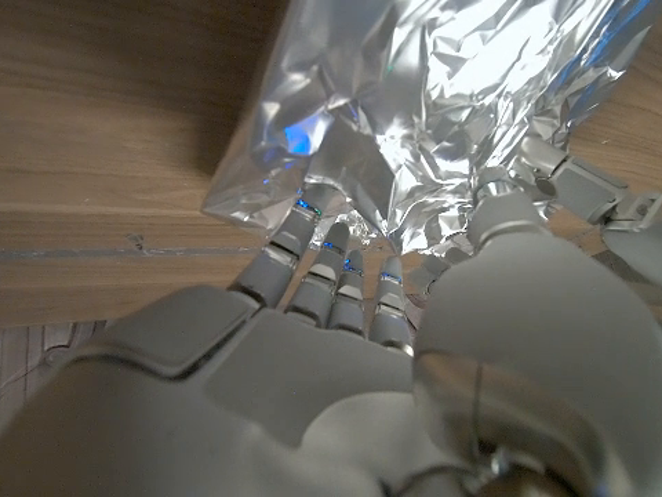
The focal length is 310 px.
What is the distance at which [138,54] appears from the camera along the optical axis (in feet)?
0.483

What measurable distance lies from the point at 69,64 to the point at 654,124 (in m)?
0.397

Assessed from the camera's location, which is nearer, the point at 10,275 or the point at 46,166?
the point at 46,166

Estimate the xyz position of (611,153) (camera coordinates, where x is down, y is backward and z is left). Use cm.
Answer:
(-8.4, -26.7, -27.0)

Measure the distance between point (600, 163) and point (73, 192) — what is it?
445mm

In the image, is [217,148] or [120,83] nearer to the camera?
[120,83]

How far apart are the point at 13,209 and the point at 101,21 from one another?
0.171m

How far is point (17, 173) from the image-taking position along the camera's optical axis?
0.206m

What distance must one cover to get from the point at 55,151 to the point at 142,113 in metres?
0.059

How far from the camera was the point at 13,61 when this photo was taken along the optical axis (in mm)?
147

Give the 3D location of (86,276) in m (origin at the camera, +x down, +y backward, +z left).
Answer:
(0.028, -0.356, 0.253)

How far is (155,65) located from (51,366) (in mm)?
534

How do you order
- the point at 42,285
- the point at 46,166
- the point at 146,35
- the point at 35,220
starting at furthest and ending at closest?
the point at 42,285, the point at 35,220, the point at 46,166, the point at 146,35

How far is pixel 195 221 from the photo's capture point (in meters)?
0.282

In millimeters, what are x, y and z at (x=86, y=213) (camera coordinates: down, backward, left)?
(-23, -251, 177)

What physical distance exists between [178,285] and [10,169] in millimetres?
235

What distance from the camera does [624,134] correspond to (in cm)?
24.0

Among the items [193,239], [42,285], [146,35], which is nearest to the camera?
[146,35]

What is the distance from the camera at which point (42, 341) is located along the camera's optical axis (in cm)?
50.7

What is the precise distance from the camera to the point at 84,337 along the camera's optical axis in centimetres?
52.4

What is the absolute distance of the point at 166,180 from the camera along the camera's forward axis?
0.227m

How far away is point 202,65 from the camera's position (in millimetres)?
154

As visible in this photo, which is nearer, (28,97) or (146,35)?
(146,35)
